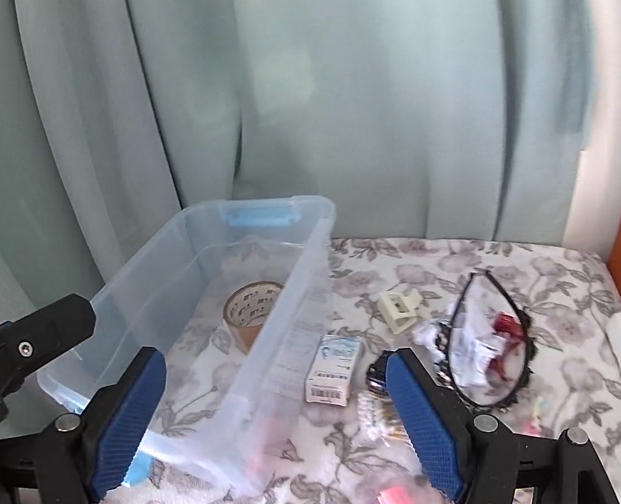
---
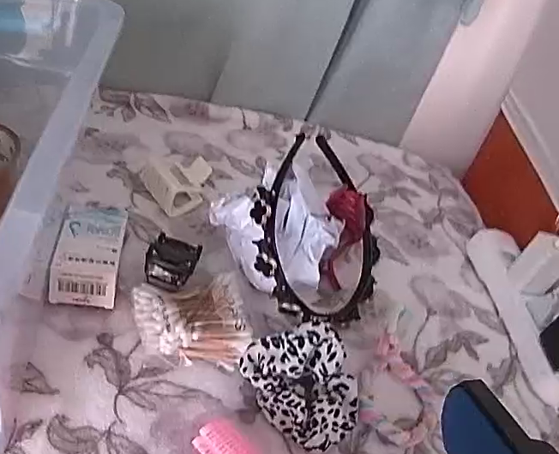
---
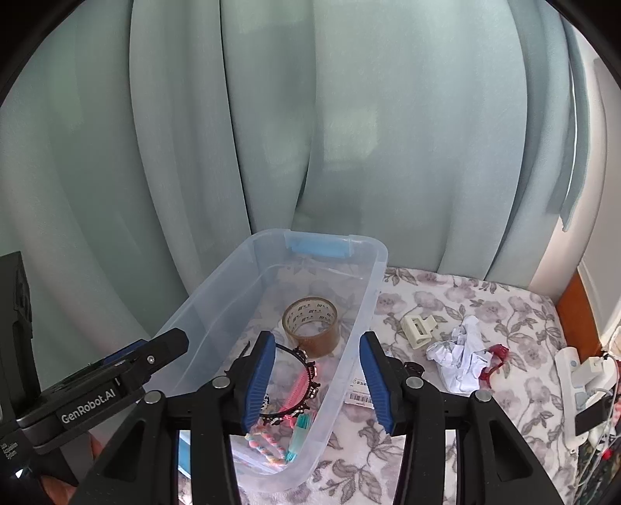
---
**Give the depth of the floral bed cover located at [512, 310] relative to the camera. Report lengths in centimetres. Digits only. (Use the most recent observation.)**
34.6

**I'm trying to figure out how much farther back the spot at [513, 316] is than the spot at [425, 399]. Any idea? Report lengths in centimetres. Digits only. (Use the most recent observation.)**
27.4

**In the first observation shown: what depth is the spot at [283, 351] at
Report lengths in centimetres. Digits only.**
27.5

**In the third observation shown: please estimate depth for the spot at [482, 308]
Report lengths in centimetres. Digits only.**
37.1

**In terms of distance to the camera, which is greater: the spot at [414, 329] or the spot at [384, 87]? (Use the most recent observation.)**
spot at [414, 329]

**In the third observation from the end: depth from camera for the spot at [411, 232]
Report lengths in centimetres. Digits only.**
53.4

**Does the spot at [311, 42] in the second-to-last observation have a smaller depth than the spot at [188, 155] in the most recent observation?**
no

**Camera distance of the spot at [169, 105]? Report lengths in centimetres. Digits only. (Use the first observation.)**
42.0

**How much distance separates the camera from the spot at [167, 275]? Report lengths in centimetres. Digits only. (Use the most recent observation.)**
36.9

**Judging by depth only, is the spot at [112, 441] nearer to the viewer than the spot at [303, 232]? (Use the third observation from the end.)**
yes

